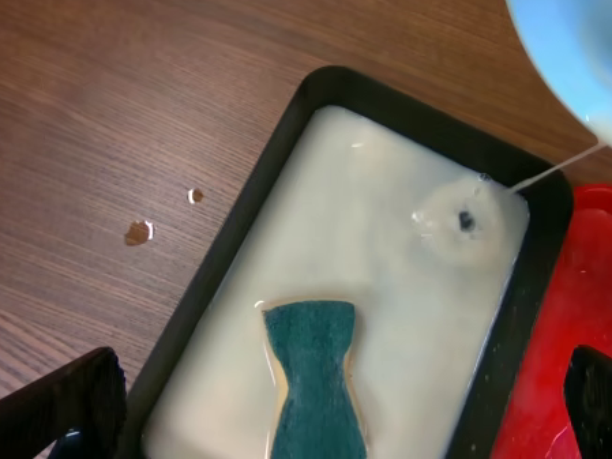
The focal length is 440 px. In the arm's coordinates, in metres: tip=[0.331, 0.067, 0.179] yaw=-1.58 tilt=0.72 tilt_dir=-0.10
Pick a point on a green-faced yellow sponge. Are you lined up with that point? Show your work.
Green-faced yellow sponge: pixel (310, 324)
Going straight down, the gripper lands at: (320, 348)
Offset right in the image ≈ -0.006 m
Offset up in the image ≈ 0.013 m
Image right, in the arm's axes = (cos(yaw), sin(yaw)) = (cos(-1.58), sin(-1.58)) = (-0.009, -1.000)
Image up, in the arm's axes = (-sin(yaw), cos(yaw)) = (1.000, -0.009)
Move = offset right · image right + offset up · image up = -0.006 · (-0.009, -1.000) + 0.013 · (1.000, -0.009) = (0.013, 0.006) m
Goal = tip + move = (0.331, 0.067) + (0.013, 0.006) = (0.344, 0.073) m
Length of the move = √(0.013² + 0.006²) = 0.014 m
Lined up (within 0.02 m)? 0.014 < 0.02, so yes
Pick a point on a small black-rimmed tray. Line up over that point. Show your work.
Small black-rimmed tray: pixel (337, 86)
Going straight down, the gripper lands at: (320, 348)
Offset right in the image ≈ 0.006 m
Offset up in the image ≈ 0.167 m
Image right, in the arm's axes = (cos(yaw), sin(yaw)) = (cos(-1.58), sin(-1.58)) = (-0.009, -1.000)
Image up, in the arm's axes = (-sin(yaw), cos(yaw)) = (1.000, -0.009)
Move = offset right · image right + offset up · image up = 0.006 · (-0.009, -1.000) + 0.167 · (1.000, -0.009) = (0.167, -0.008) m
Goal = tip + move = (0.331, 0.067) + (0.167, -0.008) = (0.498, 0.059) m
Length of the move = √(0.167² + (-0.008)²) = 0.167 m
Lined up to begin with (within 0.02 m)? 0.167 ≥ 0.02, so no
